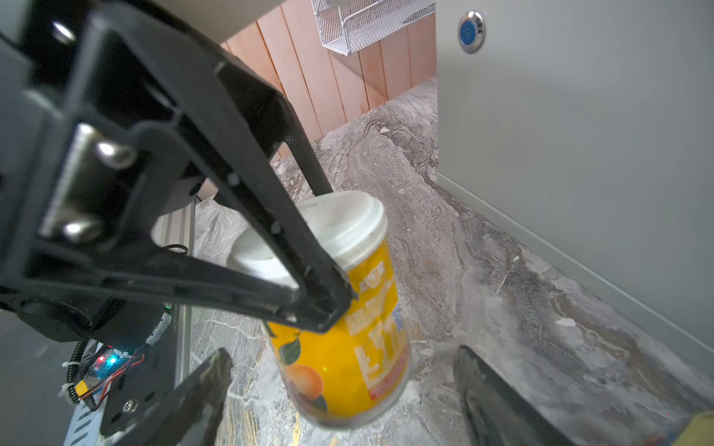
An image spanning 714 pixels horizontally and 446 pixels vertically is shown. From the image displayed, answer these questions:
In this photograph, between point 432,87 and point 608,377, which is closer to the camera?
point 608,377

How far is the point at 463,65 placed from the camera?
0.219 metres

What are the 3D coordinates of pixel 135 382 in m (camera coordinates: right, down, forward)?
(-0.221, 0.168, 0.271)

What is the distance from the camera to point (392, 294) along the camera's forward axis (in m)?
0.096

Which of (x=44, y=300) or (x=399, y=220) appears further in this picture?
(x=399, y=220)

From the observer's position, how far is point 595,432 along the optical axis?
0.522 feet

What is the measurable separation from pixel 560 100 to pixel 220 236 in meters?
0.437

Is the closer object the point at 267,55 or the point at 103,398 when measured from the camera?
the point at 103,398

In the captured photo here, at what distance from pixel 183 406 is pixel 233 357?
0.228 metres

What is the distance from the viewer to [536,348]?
195mm

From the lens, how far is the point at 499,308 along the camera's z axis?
0.221 m

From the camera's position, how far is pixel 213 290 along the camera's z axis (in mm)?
71

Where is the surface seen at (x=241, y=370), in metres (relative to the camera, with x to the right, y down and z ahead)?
(-0.099, 0.145, 0.253)

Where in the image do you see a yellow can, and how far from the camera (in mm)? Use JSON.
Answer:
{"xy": [348, 339], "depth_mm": 85}

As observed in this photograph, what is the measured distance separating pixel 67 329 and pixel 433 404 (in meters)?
0.313

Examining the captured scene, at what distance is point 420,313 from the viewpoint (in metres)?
0.239

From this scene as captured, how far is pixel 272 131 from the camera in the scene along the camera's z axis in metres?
0.131

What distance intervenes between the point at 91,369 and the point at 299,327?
1.241 ft
